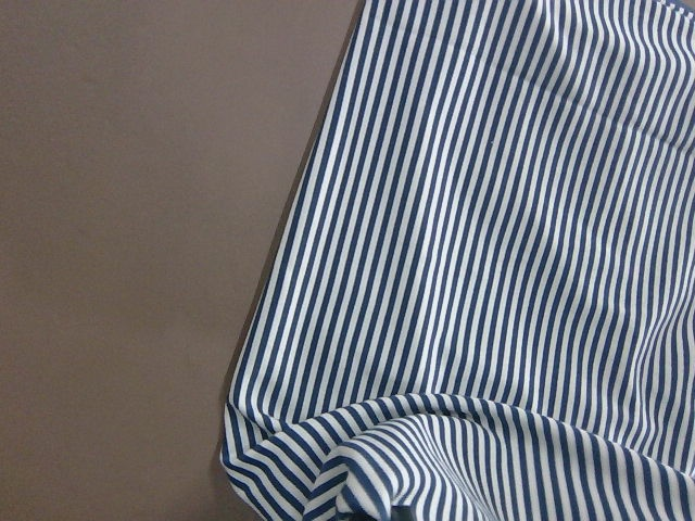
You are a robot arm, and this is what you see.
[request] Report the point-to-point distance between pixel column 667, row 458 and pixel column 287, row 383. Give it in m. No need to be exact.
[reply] About 0.22 meters
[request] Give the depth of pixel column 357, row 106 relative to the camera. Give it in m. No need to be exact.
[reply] About 0.25 meters
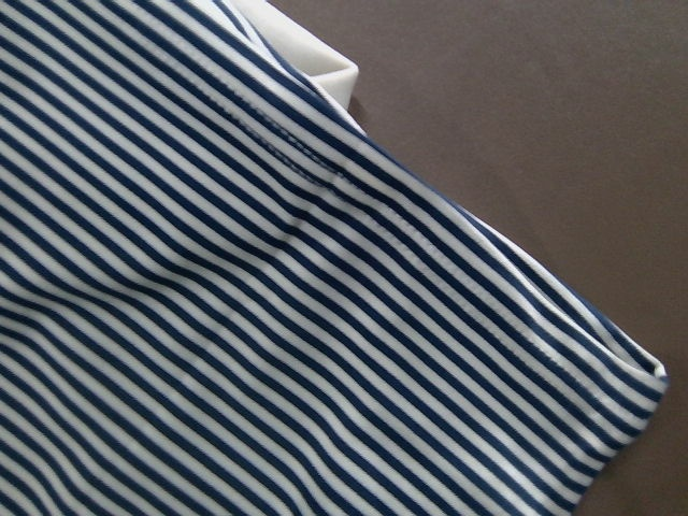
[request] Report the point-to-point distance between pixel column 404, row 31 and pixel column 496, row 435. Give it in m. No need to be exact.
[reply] About 0.14 meters
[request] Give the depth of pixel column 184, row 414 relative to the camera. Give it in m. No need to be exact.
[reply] About 0.16 meters
